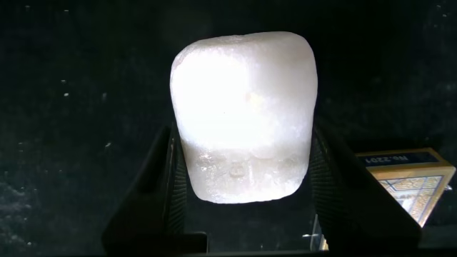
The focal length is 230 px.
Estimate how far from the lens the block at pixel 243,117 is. That's 10 cm.
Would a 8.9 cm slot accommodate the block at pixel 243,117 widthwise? Yep
